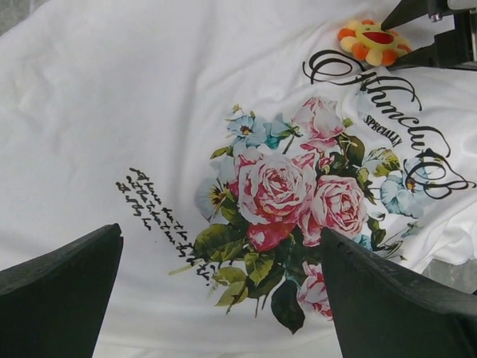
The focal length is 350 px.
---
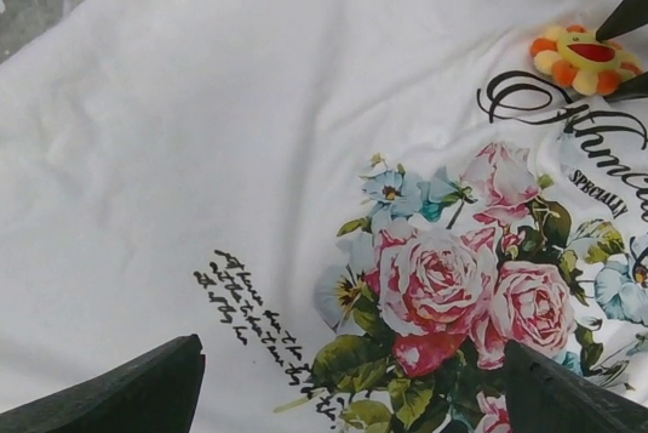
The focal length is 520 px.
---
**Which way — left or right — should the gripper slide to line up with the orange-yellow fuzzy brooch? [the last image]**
right

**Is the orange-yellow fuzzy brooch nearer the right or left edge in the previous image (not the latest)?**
right

